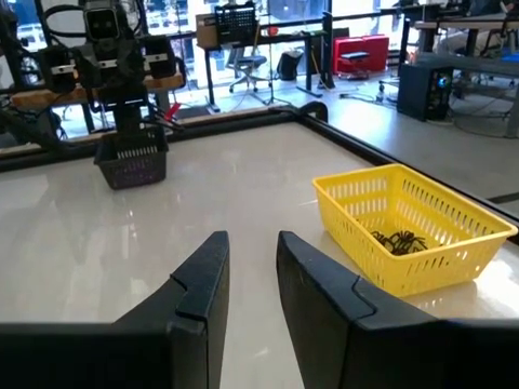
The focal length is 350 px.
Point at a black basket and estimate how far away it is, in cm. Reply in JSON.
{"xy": [124, 176], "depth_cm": 55.7}
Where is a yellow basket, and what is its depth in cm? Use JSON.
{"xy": [382, 199], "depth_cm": 41.1}
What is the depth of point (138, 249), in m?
0.404
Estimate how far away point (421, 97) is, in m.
3.099
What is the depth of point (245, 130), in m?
0.801
